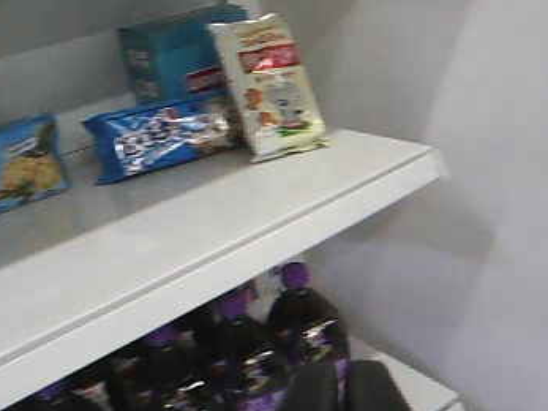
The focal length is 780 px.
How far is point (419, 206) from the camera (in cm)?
110.7
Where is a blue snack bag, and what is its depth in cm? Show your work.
Location: (153, 136)
Opposite edges: (156, 105), (171, 165)
Apparent size = √((171 − 156)² + (165 − 105)²) = 62 px
True size ≈ 6.9 cm
Depth = focal length × true size / apparent size = 780 × 6.9 / 62 = 86.8 cm
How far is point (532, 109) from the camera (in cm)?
90.7
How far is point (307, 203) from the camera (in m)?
0.74
